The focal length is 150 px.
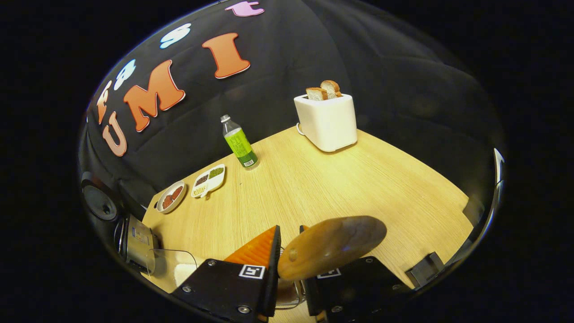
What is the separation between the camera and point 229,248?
23.5 centimetres

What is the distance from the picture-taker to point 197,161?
25.34 inches

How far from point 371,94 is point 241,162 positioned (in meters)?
0.672

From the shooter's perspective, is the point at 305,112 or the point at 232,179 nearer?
the point at 305,112

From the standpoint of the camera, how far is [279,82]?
0.544m

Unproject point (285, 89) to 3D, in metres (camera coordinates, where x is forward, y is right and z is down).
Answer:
(0.572, -0.010, -0.386)

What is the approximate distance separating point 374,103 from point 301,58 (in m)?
0.425

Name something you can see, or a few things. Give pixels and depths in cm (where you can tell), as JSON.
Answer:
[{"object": "wooden spoon", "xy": [332, 246]}, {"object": "green bottle", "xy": [240, 143], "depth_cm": 40.2}, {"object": "clear container", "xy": [172, 264]}, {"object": "white toaster", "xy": [326, 119], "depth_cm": 31.8}]

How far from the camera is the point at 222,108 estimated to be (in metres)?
0.545

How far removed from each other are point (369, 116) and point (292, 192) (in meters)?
0.629

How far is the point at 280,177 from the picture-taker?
38.0cm

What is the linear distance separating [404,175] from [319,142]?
0.239 m

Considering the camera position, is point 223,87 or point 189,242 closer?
point 189,242

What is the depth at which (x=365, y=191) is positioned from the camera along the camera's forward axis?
252mm

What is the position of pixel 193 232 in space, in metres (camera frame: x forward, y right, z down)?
(0.295, -0.261, 0.212)

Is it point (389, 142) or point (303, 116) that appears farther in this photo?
point (389, 142)

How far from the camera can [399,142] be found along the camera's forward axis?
541mm

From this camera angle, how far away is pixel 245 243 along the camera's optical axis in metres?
0.240
